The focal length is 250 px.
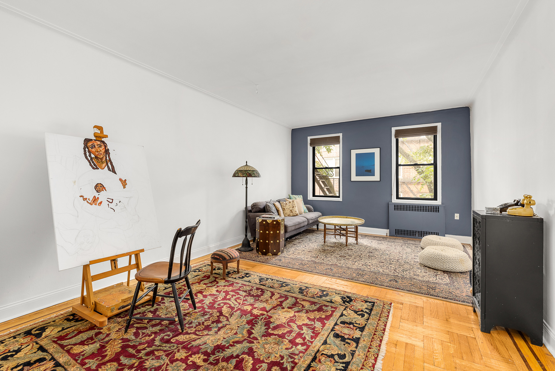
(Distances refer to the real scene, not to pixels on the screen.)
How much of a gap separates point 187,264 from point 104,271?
123 centimetres

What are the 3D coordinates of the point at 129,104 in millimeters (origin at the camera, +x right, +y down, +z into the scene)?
(-1896, -1030, 3166)

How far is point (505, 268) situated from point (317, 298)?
166 centimetres

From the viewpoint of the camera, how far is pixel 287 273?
135 inches

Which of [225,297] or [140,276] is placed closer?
[140,276]

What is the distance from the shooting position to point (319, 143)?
6.66 m

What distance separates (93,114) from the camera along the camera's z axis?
9.29 ft

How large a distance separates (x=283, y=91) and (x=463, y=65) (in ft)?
8.30

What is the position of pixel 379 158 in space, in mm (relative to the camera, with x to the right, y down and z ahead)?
(2417, -637, 5836)

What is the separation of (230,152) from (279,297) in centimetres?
299

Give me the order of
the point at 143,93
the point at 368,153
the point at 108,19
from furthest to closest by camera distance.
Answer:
the point at 368,153
the point at 143,93
the point at 108,19

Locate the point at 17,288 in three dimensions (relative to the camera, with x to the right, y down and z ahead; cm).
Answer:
(-242, 95, 230)

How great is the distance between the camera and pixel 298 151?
6969 mm

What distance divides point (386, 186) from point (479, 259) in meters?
3.75

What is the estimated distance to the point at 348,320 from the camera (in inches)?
88.4

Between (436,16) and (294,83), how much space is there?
6.49ft

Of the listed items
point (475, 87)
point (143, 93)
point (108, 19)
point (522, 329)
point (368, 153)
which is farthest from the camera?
point (368, 153)

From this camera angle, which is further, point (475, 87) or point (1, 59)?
point (475, 87)

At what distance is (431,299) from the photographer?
8.75 feet

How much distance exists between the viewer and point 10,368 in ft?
5.44

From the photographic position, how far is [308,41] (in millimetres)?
2701

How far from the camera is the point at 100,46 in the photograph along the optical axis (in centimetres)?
282
